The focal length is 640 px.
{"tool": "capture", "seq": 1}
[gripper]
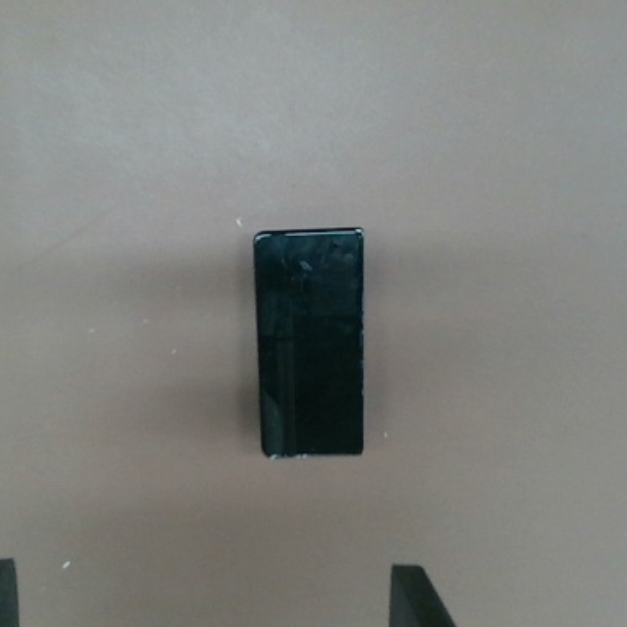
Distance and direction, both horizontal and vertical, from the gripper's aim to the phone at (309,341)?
5.3 cm right; 3.3 cm up
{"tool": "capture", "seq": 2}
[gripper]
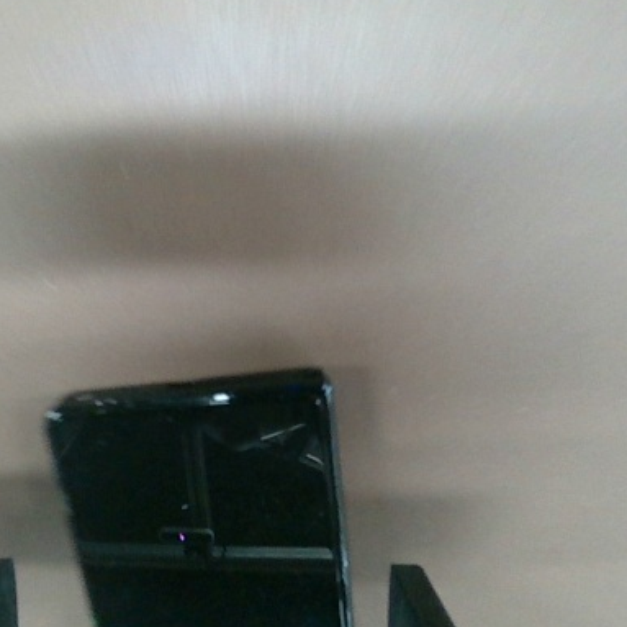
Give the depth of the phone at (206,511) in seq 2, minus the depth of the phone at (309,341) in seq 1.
-26.6 cm
